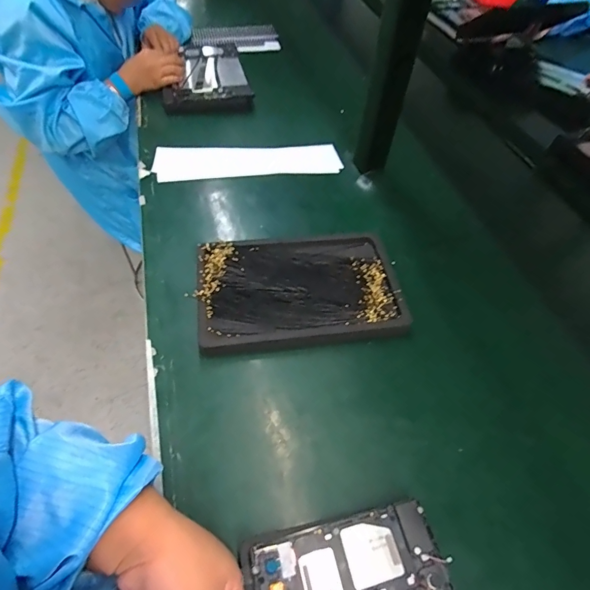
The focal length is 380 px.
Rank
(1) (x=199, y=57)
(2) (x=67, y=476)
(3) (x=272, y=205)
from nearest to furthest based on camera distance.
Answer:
(2) (x=67, y=476)
(3) (x=272, y=205)
(1) (x=199, y=57)

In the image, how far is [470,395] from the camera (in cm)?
41.4

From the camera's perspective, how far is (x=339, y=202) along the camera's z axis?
1.963ft

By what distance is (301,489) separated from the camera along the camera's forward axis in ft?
1.150

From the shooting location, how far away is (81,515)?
25.1 cm

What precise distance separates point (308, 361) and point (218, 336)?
0.345ft

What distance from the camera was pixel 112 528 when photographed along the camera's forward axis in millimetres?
258

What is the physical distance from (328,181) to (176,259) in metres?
0.281

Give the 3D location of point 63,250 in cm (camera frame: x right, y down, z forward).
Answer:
(-89.5, -17.2, 147.5)

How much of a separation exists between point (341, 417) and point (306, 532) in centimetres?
11.4

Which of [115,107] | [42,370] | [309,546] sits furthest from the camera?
[42,370]

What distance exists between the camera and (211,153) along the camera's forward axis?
640 mm

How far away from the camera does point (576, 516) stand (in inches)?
14.48

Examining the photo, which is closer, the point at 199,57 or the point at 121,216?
the point at 199,57

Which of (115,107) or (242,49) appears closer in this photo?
(115,107)

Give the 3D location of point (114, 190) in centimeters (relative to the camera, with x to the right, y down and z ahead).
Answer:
(-43.5, -25.1, 91.7)

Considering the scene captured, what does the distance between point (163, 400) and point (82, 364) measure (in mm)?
993

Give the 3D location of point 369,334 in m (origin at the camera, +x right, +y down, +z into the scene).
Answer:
(0.087, 0.046, 0.447)

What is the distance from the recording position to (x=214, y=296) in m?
0.456

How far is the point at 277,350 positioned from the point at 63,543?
242mm

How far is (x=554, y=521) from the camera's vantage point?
1.174ft

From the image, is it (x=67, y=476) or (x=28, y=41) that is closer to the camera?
(x=67, y=476)

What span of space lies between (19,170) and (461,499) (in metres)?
1.893
